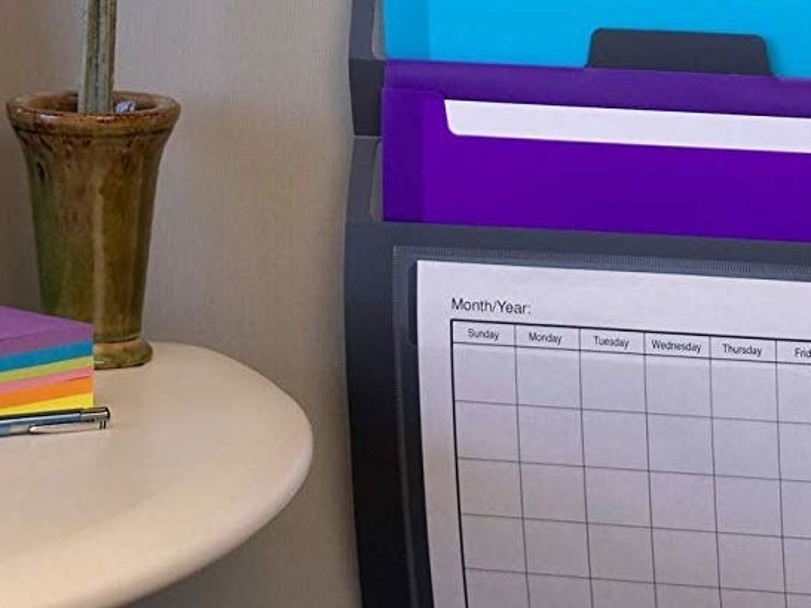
[request] What is the true 3D distance from the ceramic flower vase at pixel (95,210) to the point at (701,455)?
[reply] The distance is about 0.35 metres.
[request] Estimate the camera's range to the ceramic flower vase.
[reply] Roughly 1.84 metres.
[request] How far away from the viewer does the point at (701,455) sit?
[reply] 1.85 metres or so.
[request] Please tell me the depth of the point at (263,130) as seen from the camera.
[reply] It's roughly 1.96 metres from the lens.
[request] Depth estimate for the point at (392,246), please.
[reply] It's 1.91 metres away.
